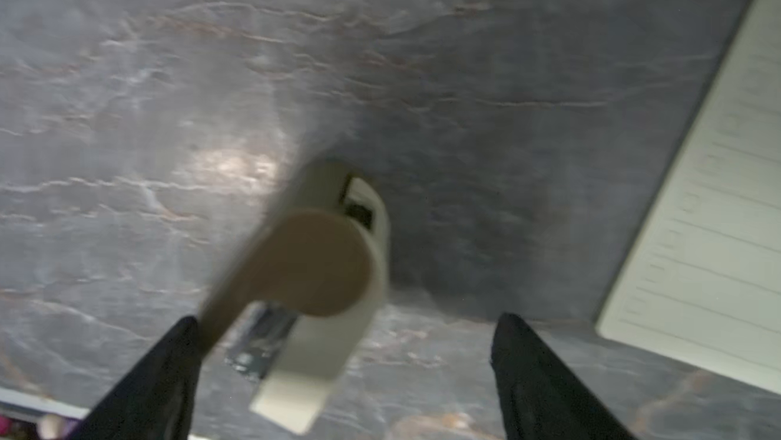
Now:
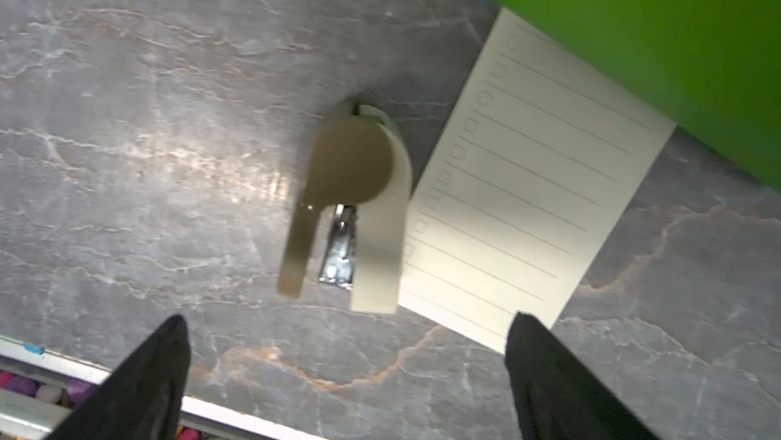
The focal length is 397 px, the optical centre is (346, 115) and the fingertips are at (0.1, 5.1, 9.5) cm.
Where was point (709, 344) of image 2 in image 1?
out of view
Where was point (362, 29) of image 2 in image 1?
out of view
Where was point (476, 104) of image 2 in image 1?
[764, 48]
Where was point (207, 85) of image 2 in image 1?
[341, 86]
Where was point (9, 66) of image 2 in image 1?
[87, 103]
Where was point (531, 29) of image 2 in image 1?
out of view
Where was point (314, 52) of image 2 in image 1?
[494, 12]
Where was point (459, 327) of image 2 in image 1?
[736, 371]
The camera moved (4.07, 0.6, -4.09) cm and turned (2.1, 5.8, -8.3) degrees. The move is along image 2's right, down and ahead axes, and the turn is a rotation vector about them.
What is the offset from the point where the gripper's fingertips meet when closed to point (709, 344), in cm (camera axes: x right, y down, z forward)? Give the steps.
In image 1: out of view, so can't triangulate
Depth by eye ≈ 15.2 cm
Right of the camera ≈ 13.9 cm
Down from the camera ≈ 8.2 cm
From the fingertips = (right, down, depth) − fingertips = (13.9, 8.2, 15.2) − (0.1, 5.1, 9.5) = (13.8, 3.1, 5.7) cm
Would the fingertips close on that exact spot? no
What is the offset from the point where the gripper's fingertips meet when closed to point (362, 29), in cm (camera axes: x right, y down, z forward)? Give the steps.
In image 1: out of view, so can't triangulate
Depth by eye ≈ 14.0 cm
Right of the camera ≈ 0.6 cm
Down from the camera ≈ -2.8 cm
From the fingertips = (right, down, depth) − fingertips = (0.6, -2.8, 14.0) − (0.1, 5.1, 9.5) = (0.5, -7.9, 4.5) cm
Would the fingertips close on that exact spot? no
